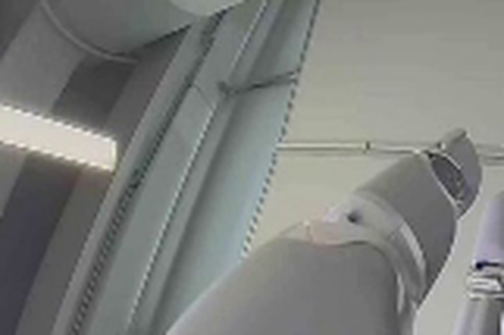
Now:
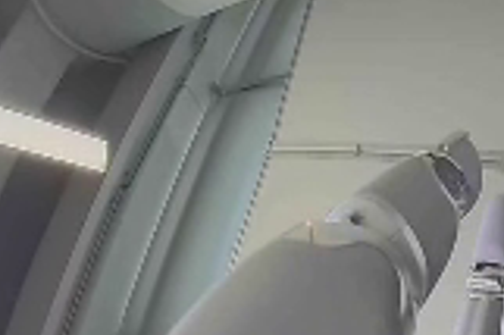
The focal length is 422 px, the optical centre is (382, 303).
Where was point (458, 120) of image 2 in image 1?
[460, 117]
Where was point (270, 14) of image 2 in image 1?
[278, 11]
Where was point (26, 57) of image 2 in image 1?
[34, 58]
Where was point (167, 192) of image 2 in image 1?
[176, 191]
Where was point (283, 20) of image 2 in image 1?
[291, 18]
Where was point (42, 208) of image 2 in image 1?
[51, 206]
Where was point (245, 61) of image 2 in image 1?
[254, 58]
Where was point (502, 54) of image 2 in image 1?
out of view
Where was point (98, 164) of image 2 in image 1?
[108, 163]
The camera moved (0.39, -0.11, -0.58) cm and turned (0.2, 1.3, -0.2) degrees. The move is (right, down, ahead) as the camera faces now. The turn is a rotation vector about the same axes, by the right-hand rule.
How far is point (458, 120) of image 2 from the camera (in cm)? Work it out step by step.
Same point in image 1: (460, 117)
Lens distortion: too large to triangulate
Estimated depth ≈ 112.2 cm
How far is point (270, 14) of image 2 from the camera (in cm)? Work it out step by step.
Same point in image 1: (278, 11)
Lens distortion: too large to triangulate
Estimated depth ≈ 198.6 cm
